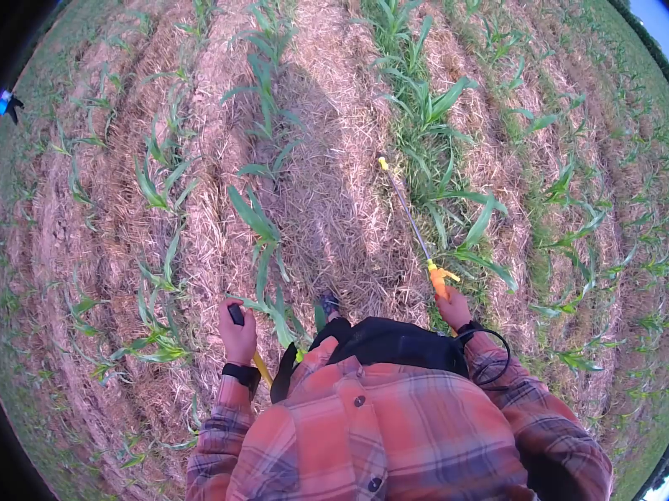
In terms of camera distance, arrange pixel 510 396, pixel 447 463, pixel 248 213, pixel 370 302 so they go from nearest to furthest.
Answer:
pixel 447 463 < pixel 510 396 < pixel 248 213 < pixel 370 302

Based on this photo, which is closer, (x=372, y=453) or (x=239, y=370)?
(x=372, y=453)

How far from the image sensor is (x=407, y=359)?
318mm

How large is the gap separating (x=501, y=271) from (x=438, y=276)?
433 mm

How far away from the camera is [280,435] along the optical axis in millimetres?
189

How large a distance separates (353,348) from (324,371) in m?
0.077

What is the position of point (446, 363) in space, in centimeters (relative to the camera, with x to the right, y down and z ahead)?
(16.2, 16.8, 32.6)

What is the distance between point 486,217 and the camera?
2.601ft

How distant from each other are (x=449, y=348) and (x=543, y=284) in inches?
51.75

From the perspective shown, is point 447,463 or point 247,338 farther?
point 247,338

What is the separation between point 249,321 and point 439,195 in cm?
90.1

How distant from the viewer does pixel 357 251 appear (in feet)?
3.847

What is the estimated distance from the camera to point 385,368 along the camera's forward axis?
1.001ft

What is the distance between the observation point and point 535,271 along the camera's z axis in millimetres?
1169

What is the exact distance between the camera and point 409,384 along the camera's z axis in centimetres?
22.3

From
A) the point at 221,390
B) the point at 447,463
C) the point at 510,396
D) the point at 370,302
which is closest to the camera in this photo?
the point at 447,463

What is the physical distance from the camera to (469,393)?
0.202 m

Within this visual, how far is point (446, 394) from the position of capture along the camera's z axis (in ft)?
0.663

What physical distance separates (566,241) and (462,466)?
1.383 metres

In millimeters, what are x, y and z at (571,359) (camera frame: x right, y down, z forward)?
(1304, 613, 868)

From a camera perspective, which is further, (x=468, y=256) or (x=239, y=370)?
(x=468, y=256)

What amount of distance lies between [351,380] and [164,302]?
134.2 centimetres

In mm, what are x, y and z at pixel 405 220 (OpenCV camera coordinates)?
(323, -136, 1136)
